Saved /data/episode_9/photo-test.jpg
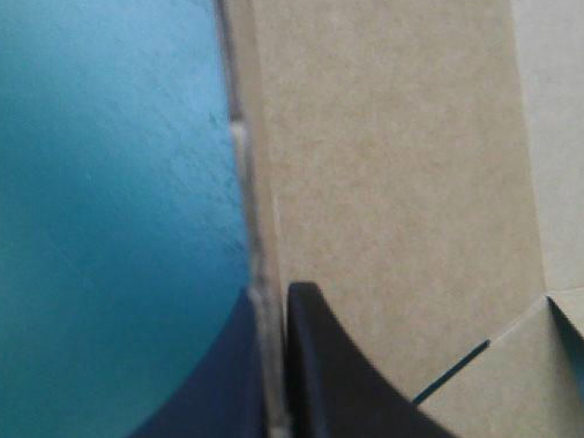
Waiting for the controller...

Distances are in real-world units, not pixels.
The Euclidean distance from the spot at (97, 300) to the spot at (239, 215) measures 0.092 metres.
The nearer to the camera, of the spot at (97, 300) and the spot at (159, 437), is the spot at (159, 437).
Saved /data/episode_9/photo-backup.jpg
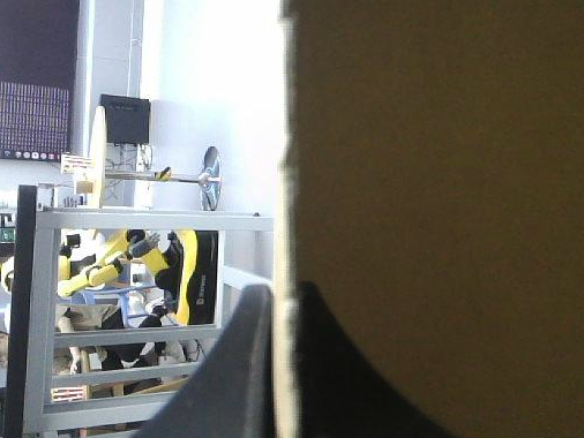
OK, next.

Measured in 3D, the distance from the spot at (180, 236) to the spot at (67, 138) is 1.837 metres.
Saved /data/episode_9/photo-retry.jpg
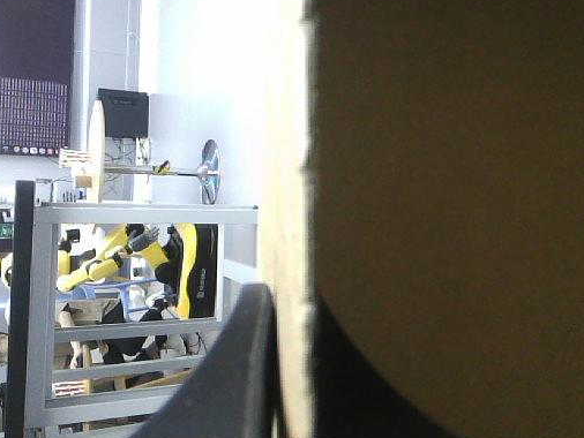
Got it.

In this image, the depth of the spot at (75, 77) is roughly 4.492 metres.
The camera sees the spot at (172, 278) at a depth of 3.417 metres.
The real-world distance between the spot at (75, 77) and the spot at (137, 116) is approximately 0.592 metres.
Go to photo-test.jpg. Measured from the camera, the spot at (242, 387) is 0.080 metres away.
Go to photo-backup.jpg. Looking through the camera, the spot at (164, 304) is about 3.484 metres away.
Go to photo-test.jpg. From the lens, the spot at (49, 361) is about 0.320 metres away.
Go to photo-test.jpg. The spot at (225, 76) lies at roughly 0.325 metres from the camera.
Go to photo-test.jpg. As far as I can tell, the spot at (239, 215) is 0.324 metres from the camera.
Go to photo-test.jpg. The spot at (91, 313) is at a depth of 0.321 metres.
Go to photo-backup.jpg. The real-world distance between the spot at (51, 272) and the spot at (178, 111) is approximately 2.505 metres.
